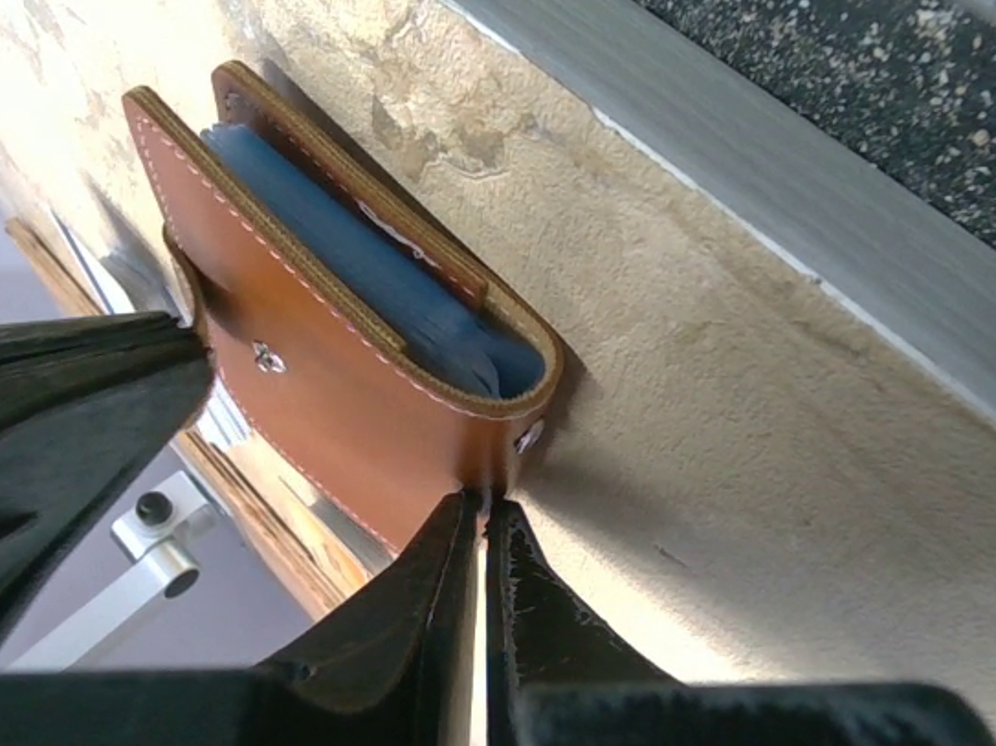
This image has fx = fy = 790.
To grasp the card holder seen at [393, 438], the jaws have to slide left.
